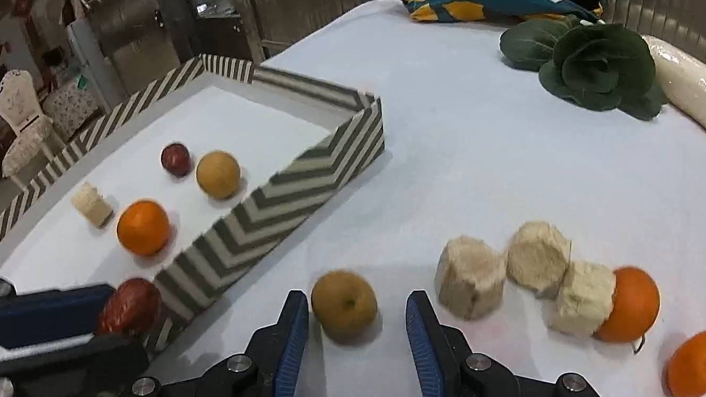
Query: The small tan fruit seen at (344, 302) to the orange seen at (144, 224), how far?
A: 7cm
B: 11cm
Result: B
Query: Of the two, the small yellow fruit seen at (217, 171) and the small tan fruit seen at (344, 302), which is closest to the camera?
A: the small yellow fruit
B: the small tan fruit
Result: B
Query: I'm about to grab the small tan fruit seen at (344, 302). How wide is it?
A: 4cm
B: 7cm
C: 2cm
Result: C
